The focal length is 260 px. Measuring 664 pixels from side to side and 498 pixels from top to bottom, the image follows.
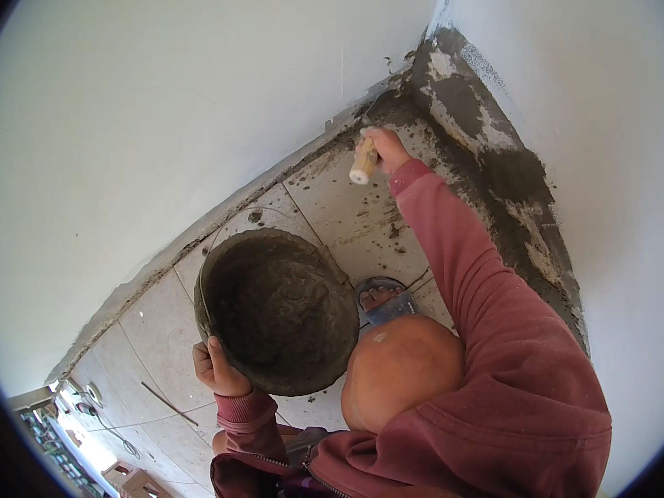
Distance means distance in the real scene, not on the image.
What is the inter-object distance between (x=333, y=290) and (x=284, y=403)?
404 mm

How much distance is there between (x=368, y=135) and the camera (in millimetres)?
424

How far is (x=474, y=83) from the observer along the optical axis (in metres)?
0.325

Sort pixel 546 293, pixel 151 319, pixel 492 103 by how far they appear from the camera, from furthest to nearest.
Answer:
1. pixel 151 319
2. pixel 546 293
3. pixel 492 103

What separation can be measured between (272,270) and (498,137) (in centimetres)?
51.6

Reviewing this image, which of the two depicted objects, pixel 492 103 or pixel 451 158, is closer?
pixel 492 103

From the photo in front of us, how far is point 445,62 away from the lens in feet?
1.139

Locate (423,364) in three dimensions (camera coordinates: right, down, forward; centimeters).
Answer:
(6.7, 9.0, 17.1)

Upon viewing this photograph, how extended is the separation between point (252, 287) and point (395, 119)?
52.4cm

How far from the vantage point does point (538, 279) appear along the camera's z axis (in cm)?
50.6

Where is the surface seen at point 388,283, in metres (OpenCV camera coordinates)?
(0.125, 0.079, 0.563)

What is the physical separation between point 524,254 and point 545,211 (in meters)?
0.193

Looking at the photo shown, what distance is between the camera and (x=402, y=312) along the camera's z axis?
0.539 metres

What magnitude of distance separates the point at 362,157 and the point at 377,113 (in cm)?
26.0

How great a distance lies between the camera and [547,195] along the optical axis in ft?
1.096

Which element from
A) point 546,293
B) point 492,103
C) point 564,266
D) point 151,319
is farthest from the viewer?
point 151,319

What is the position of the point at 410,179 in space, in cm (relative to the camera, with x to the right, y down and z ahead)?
(12.1, -10.7, 37.1)

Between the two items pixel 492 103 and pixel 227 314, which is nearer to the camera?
pixel 492 103

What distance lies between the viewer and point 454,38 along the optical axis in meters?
0.278

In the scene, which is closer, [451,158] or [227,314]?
[227,314]

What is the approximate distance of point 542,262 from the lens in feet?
1.493

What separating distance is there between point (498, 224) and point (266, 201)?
59.5 cm

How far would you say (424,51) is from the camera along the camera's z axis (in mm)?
365
